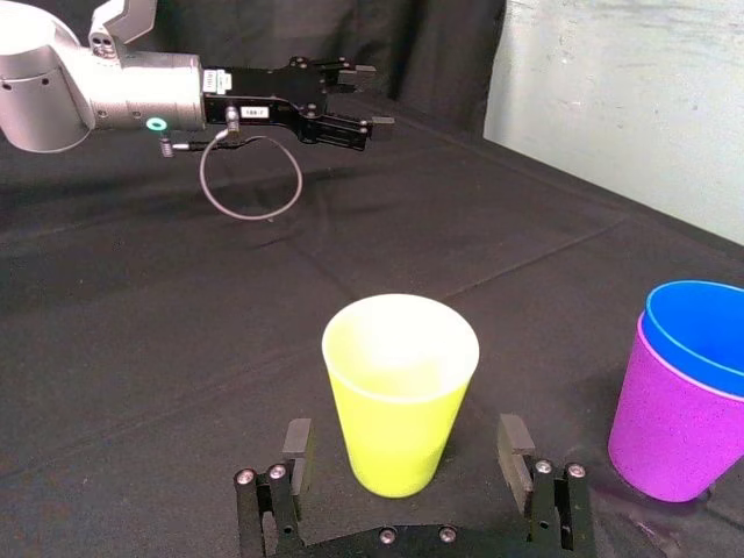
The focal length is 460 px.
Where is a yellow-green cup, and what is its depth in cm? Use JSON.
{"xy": [399, 351], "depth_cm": 22.3}
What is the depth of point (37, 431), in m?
0.245
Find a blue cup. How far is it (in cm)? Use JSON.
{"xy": [693, 319], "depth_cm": 21.5}
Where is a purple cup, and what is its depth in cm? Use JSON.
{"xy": [678, 429], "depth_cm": 18.6}
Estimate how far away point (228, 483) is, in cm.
22.3
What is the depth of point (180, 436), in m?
0.245
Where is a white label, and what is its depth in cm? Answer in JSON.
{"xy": [247, 111], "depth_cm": 35.6}
